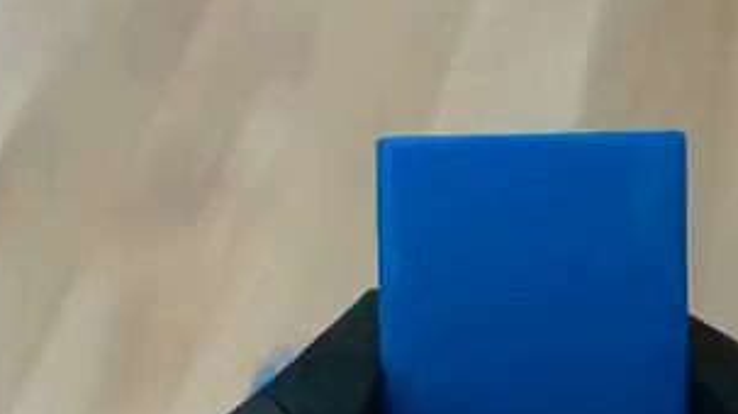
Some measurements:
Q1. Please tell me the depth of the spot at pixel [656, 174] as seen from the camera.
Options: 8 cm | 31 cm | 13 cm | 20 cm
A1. 8 cm

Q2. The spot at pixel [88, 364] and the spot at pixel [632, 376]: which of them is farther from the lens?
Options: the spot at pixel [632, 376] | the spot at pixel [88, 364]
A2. the spot at pixel [88, 364]

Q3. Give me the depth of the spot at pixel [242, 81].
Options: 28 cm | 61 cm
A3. 28 cm

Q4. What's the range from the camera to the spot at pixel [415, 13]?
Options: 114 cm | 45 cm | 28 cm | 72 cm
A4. 28 cm

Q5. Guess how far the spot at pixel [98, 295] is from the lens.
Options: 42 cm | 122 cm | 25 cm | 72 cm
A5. 25 cm

